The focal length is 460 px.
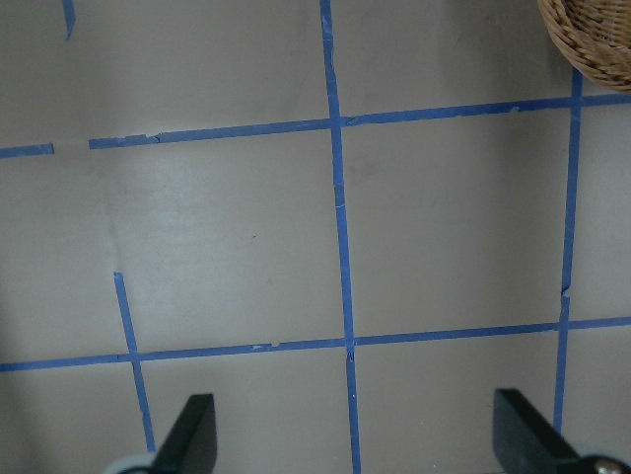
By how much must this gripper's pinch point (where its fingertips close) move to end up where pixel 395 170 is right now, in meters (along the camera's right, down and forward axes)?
(0.067, -0.125, 0.304)

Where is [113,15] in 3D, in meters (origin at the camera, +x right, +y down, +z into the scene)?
(-0.192, -0.209, 0.431)

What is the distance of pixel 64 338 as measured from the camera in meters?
0.517

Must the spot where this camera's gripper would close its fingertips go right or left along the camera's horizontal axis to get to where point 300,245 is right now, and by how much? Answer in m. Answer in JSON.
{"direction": "left", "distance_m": 0.030}

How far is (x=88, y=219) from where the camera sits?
1.580 ft

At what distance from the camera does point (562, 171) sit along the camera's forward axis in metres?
0.463

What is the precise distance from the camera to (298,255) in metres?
0.488

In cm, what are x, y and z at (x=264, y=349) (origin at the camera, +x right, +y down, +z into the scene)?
(-6.0, 12.6, 51.7)

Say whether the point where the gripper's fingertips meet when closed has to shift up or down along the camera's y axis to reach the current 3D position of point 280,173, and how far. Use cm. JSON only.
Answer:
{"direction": "up", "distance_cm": 12.2}

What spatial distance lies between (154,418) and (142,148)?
1.030 feet

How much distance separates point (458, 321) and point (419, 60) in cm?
27.6

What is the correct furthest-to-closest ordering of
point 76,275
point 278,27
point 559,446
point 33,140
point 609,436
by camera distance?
point 609,436 → point 76,275 → point 33,140 → point 278,27 → point 559,446

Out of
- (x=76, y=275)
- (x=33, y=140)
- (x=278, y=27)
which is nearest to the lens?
(x=278, y=27)

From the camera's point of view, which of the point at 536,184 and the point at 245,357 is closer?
the point at 536,184

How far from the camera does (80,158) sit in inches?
18.33

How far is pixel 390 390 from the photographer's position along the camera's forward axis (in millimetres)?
528

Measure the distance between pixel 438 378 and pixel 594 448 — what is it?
0.709 feet

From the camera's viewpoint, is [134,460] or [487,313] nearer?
[487,313]

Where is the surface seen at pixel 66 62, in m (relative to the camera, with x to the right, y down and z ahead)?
(-0.243, -0.169, 0.443)

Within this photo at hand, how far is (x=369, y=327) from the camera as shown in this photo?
0.509 m

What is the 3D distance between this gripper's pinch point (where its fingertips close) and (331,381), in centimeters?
38.2

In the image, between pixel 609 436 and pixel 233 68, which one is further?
pixel 609 436

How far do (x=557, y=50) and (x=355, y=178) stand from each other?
0.225 meters

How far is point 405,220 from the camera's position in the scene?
18.80 inches

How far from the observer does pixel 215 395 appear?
0.533 meters

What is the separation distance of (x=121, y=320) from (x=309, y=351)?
21.1 centimetres

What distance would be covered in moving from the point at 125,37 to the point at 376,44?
0.238m
